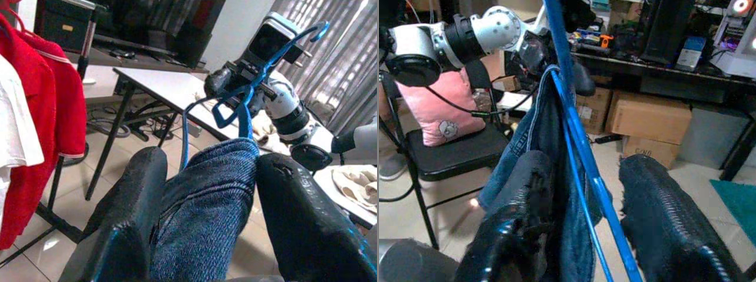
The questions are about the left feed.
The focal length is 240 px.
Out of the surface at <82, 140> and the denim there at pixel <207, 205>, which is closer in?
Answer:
The denim there at pixel <207, 205>
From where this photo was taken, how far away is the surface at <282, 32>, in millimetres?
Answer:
262 millimetres
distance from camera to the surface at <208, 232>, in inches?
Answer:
3.1 inches
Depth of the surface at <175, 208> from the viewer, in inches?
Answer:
3.7 inches
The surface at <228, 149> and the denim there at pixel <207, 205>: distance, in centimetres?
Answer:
2.8 centimetres
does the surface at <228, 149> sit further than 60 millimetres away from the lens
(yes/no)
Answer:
Yes
